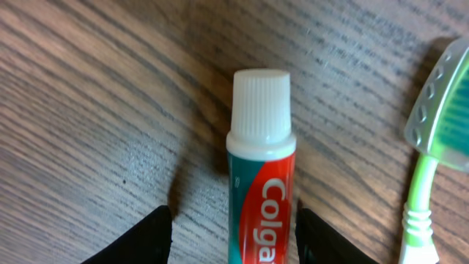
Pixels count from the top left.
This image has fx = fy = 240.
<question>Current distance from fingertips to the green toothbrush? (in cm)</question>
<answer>7.6 centimetres</answer>
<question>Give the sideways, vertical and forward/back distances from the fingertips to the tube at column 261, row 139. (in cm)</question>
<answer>0.8 centimetres right; 4.2 centimetres up; 1.4 centimetres back</answer>
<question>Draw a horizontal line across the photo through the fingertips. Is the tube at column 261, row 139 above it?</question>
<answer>yes</answer>
